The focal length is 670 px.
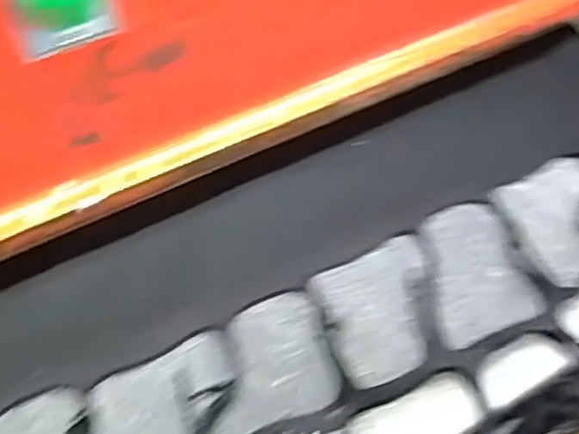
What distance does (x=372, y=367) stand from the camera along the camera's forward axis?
0.53 meters

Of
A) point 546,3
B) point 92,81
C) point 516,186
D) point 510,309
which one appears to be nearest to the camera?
point 92,81

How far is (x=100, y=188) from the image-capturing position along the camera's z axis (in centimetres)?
54.8

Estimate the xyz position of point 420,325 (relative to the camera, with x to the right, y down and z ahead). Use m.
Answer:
(0.108, 0.089, 0.553)

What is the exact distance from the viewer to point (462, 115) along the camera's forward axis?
65.9cm

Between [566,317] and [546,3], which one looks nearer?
[566,317]

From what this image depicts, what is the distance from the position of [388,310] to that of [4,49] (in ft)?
1.15

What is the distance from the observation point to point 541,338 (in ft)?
1.75

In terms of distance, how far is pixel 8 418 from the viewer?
505 millimetres

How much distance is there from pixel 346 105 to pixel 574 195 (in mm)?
229

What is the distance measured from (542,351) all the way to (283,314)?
208 millimetres

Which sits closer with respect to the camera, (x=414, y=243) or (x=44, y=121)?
(x=44, y=121)

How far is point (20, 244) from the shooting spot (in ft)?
1.76

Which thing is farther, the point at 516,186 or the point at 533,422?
the point at 516,186

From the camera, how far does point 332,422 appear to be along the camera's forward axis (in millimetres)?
503

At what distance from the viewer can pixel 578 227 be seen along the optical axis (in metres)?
0.60

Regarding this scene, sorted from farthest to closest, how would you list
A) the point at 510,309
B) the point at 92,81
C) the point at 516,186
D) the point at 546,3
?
the point at 546,3 → the point at 516,186 → the point at 510,309 → the point at 92,81

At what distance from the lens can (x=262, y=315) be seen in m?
0.56

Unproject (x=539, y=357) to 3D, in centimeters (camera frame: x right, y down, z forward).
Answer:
(19.6, 11.0, 52.6)

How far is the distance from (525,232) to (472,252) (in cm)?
5.0

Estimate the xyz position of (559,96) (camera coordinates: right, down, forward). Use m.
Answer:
(0.270, -0.120, 0.669)

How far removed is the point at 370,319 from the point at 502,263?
0.13 metres

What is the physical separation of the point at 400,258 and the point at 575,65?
29.4cm
